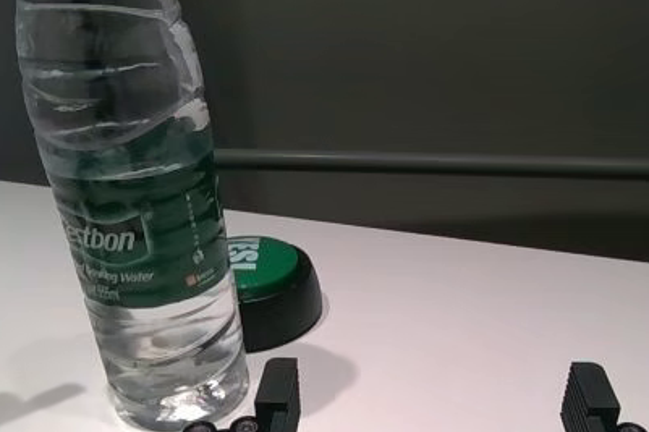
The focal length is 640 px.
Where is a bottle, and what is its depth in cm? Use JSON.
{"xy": [118, 114], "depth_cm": 20.9}
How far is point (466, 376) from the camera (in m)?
0.32
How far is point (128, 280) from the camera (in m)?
0.24
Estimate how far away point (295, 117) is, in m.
0.87
